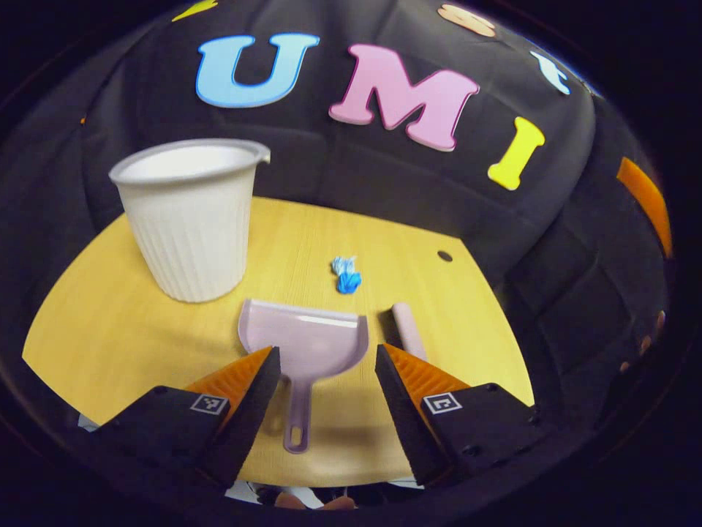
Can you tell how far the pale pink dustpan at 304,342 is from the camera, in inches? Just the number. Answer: 12.8
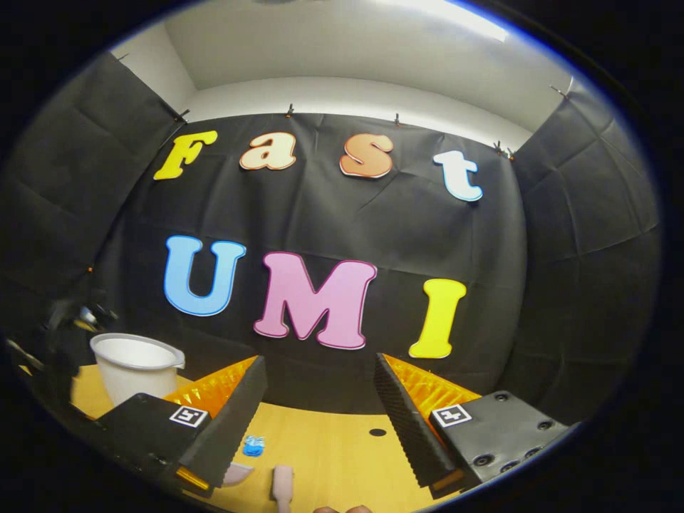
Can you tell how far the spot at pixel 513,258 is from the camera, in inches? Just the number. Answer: 28.0
